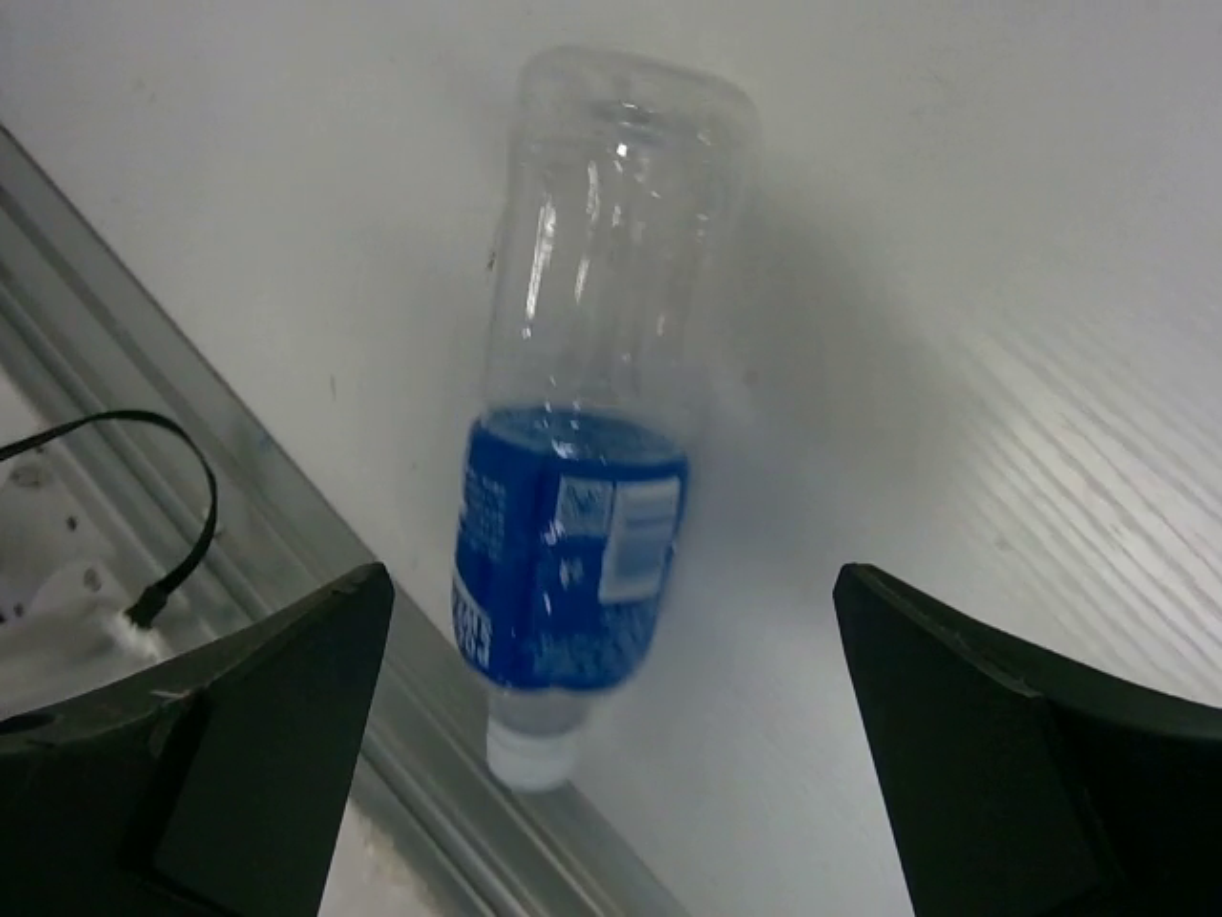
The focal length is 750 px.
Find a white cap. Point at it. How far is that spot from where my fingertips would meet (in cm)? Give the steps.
Where the fingertips would meet: at (610, 582), depth ≈ 14.9 cm
White cap: at (527, 763), depth ≈ 23.1 cm
Ahead = object depth − fingertip depth = 23.1 − 14.9 = 8.2 cm
Right of the fingertips ≈ -2.6 cm
Down from the fingertips ≈ 6.9 cm
Straight-line distance = √(ahead² + right² + down²) = √(8.2² + (-2.6)² + 6.9²) = 11.0 cm
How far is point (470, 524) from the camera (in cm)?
20.4
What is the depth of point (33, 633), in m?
0.28
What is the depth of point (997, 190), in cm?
20.2
